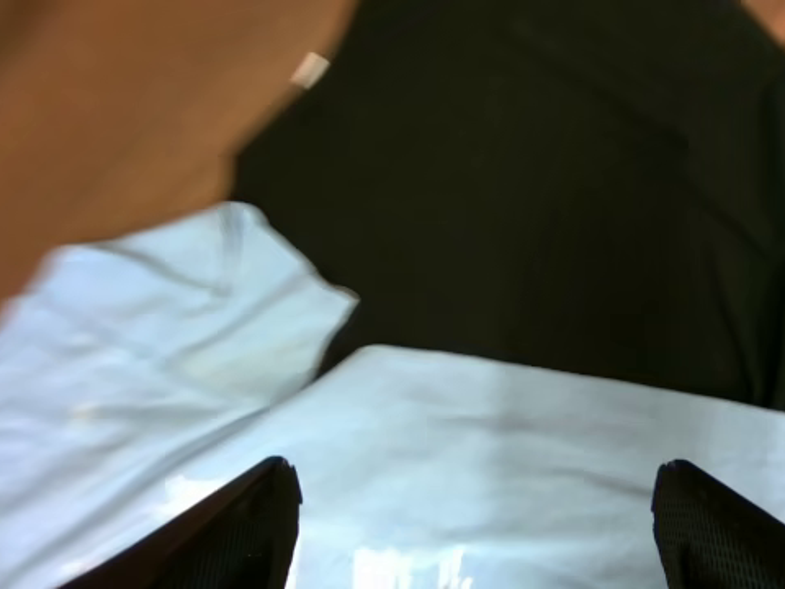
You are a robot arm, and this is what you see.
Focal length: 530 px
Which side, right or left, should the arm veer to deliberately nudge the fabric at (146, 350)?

Left

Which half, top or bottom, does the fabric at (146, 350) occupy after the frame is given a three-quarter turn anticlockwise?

Top

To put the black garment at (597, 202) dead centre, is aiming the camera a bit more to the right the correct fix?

Yes

